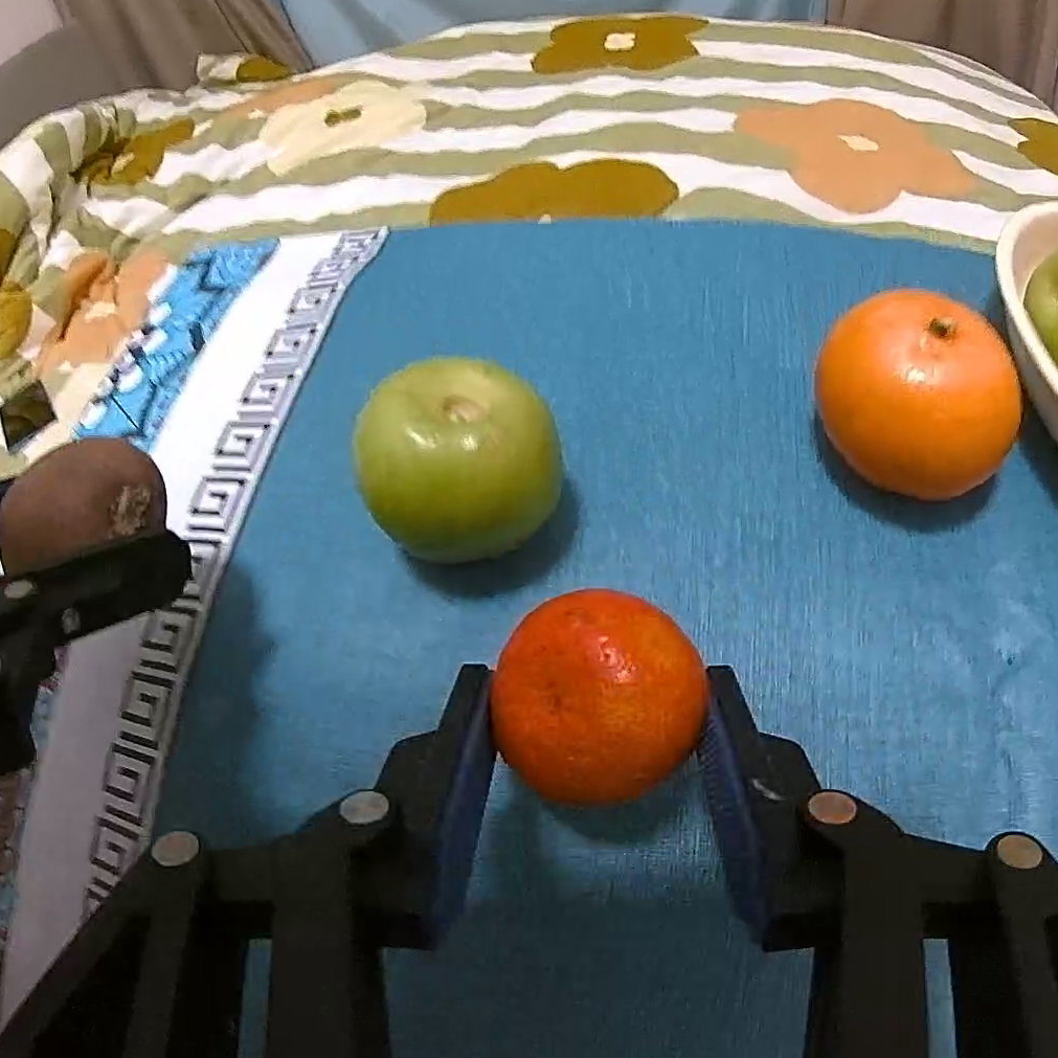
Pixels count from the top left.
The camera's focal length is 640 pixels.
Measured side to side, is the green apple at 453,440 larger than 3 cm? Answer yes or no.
yes

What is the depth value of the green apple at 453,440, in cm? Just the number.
14.0

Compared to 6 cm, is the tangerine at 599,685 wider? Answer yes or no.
no

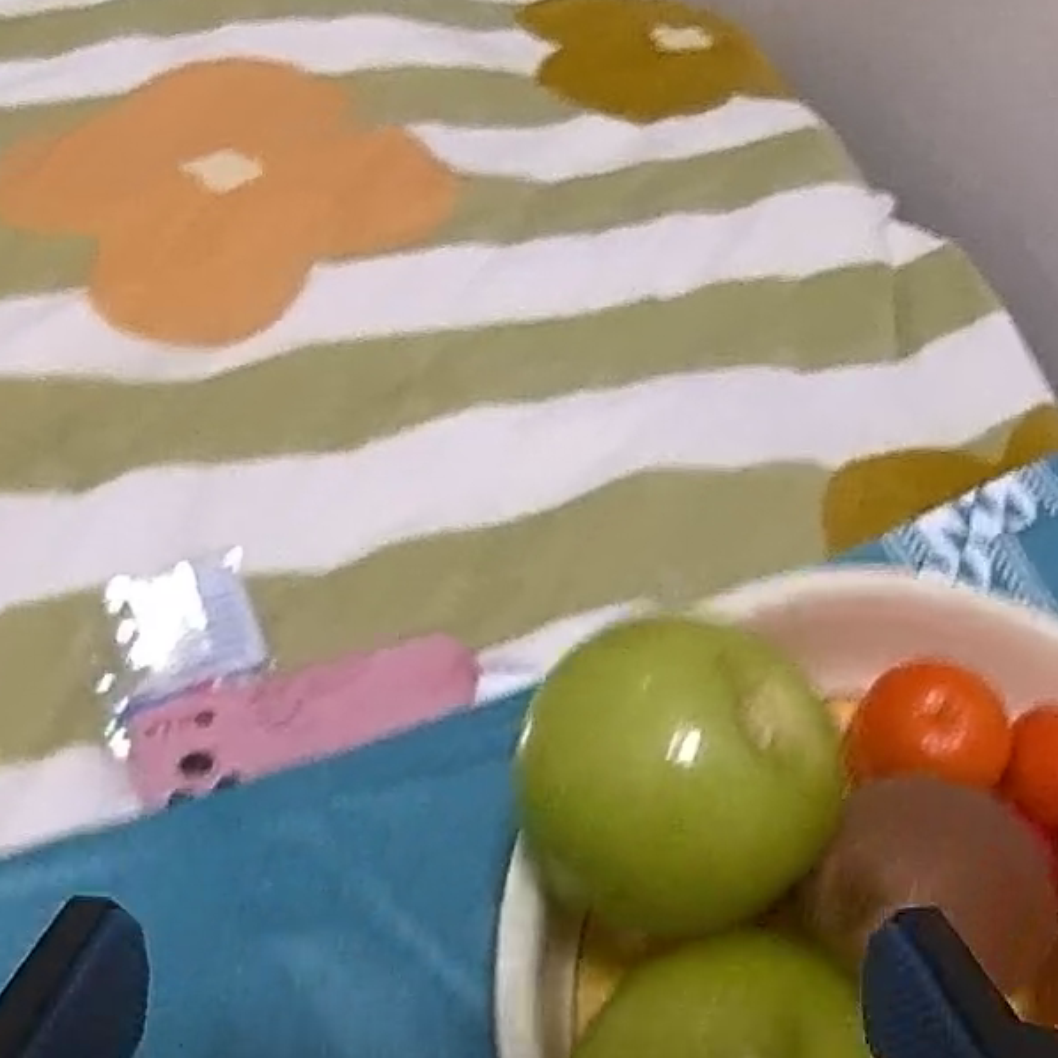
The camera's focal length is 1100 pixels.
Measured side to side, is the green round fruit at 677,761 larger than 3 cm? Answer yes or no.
yes

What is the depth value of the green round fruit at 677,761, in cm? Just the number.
15.4

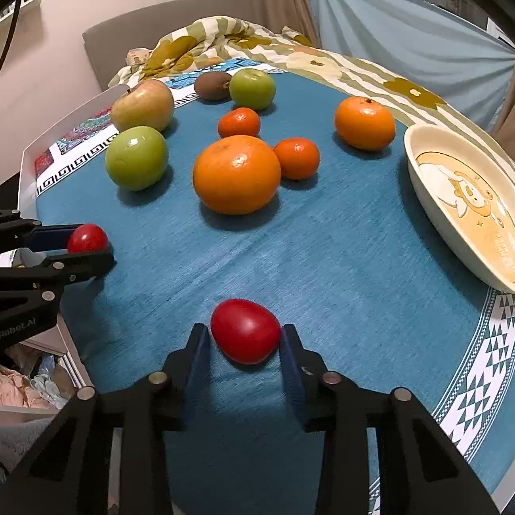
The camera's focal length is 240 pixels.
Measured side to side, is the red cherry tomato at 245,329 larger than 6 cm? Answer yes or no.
no

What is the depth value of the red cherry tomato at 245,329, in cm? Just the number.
10.6

